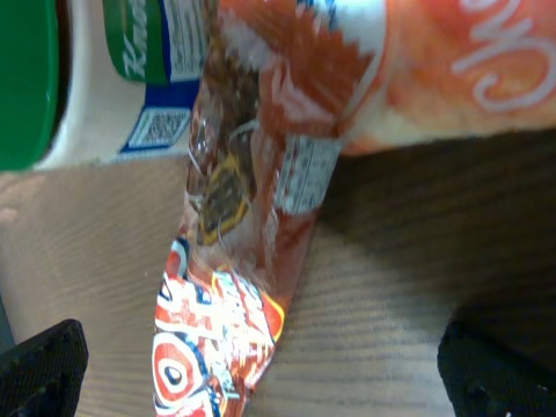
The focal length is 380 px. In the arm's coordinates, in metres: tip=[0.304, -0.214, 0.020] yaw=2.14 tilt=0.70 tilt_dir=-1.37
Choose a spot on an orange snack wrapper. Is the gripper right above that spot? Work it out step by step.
Orange snack wrapper: pixel (357, 77)
Spot straight below the gripper: (276, 328)
Error right in the picture ≈ 0.023 m
Error up in the picture ≈ 0.062 m
Picture right, in the arm's axes = (cos(yaw), sin(yaw)) = (cos(2.14), sin(2.14)) = (-0.539, 0.842)
Picture up, in the arm's axes = (-sin(yaw), cos(yaw)) = (-0.842, -0.539)
Move = error right × picture right + error up × picture up = 0.023 × (-0.539, 0.842) + 0.062 × (-0.842, -0.539) = (-0.065, -0.014) m
Target = tip + move = (0.304, -0.214) + (-0.065, -0.014) = (0.239, -0.228) m
Distance to move = √((-0.065)² + (-0.014)²) = 0.066 m
Lined up (within 0.02 m)? 0.066 ≥ 0.02, so no
